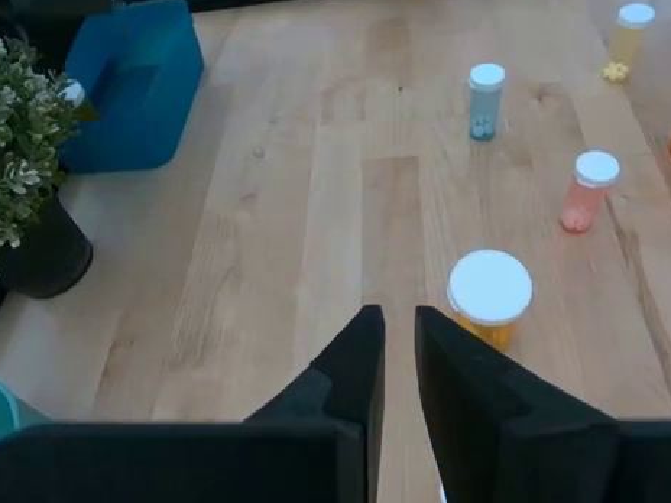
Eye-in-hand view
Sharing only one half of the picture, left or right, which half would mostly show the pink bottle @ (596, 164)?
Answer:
right
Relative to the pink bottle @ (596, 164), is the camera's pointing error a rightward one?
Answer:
no
